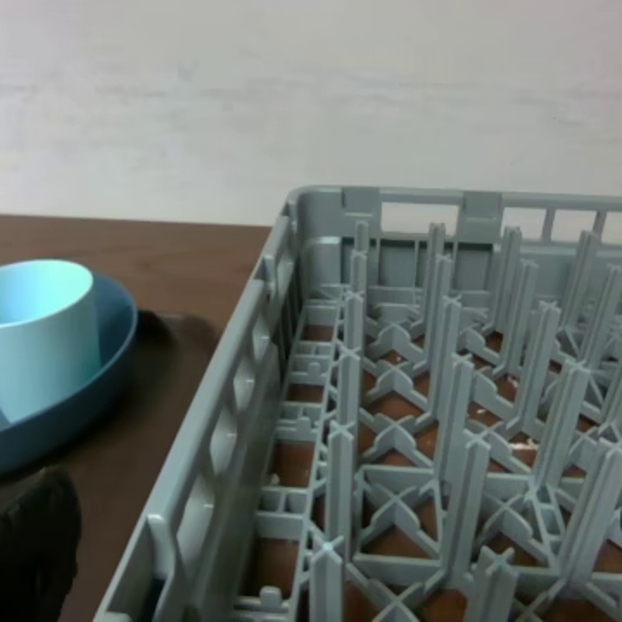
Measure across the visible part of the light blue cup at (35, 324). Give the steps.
True size ≈ 8.7 cm
Opposite edges: (2, 266), (73, 390)
Size in pixels = sqrt((73 - 2)^2 + (390 - 266)^2) = 143 px
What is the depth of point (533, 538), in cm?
26.6
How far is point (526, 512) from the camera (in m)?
0.28
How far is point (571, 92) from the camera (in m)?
0.52
